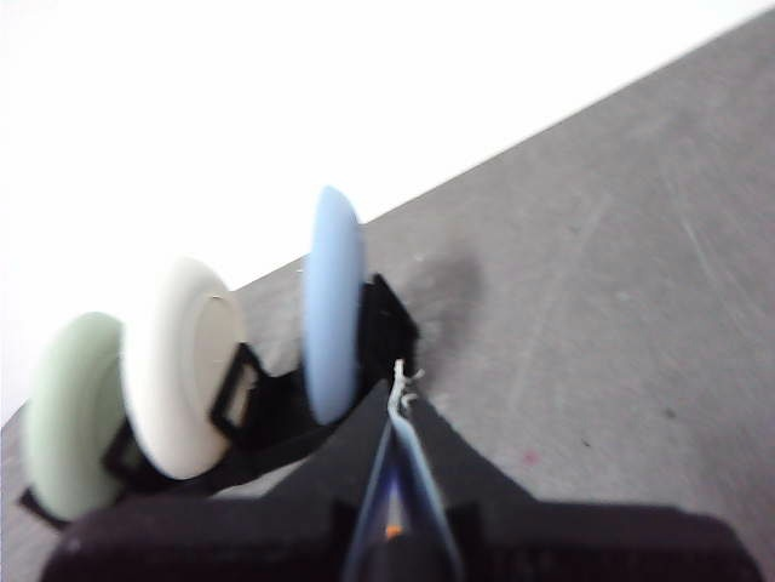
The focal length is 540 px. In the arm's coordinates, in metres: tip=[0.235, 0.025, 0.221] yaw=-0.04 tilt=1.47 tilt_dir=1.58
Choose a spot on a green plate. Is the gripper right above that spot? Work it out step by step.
Green plate: at (67, 418)
Where the gripper would land: below the image
Error right in the image ~ -0.347 m
Error up in the image ~ 0.250 m
Image right, in the arm's axes = (cos(yaw), sin(yaw)) = (cos(-0.04), sin(-0.04)) = (0.999, -0.040)
Image up, in the arm's axes = (-sin(yaw), cos(yaw)) = (0.040, 0.999)
Move = error right * image right + error up * image up = -0.347 * (0.999, -0.040) + 0.250 * (0.040, 0.999) = (-0.337, 0.264) m
Goal = tip + move = (0.235, 0.025) + (-0.337, 0.264) = (-0.102, 0.289) m
Length of the move = sqrt((-0.337)**2 + 0.264**2) = 0.428 m
Lined up (within 0.02 m)? 0.428 >= 0.02, so no
